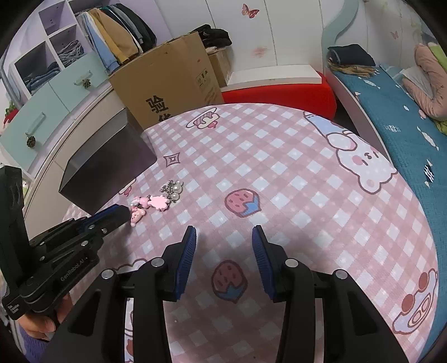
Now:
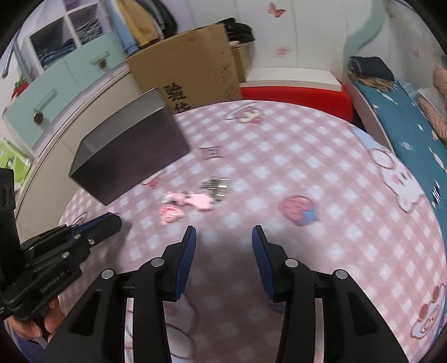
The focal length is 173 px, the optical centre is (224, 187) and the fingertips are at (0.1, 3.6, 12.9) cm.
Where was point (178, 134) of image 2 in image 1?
[144, 147]
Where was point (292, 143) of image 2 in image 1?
[243, 141]
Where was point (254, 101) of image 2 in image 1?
[215, 106]
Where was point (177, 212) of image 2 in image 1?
[140, 214]
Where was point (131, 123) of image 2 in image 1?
[103, 141]
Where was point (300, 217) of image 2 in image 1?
[243, 209]
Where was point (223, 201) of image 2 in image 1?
[177, 201]
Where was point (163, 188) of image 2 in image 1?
[134, 194]
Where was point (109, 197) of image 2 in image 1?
[94, 208]
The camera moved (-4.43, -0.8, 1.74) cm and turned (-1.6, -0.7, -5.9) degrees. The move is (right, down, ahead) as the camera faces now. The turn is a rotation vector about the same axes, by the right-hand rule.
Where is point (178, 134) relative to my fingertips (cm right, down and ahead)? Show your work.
In image 1: (144, 147)
Lens distortion: too large to triangulate
Depth ~ 17.6 cm
Right of the camera ~ -5.0 cm
Down from the camera ~ -5.7 cm
From the fingertips = (right, down, depth) - fingertips = (-5.0, -5.7, 17.6) - (0.1, 3.6, 12.9) = (-5.1, -9.3, 4.7) cm
Would closing now pinch that exact spot? no
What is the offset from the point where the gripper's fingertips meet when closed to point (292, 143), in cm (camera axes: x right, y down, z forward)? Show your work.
In image 1: (243, 141)
Lens distortion: too large to triangulate
Depth ~ 17.0 cm
Right of the camera ~ 7.3 cm
Down from the camera ~ -4.6 cm
From the fingertips = (right, down, depth) - fingertips = (7.3, -4.6, 17.0) - (0.1, 3.6, 12.9) = (7.2, -8.2, 4.1) cm
Would closing now pinch that exact spot? no
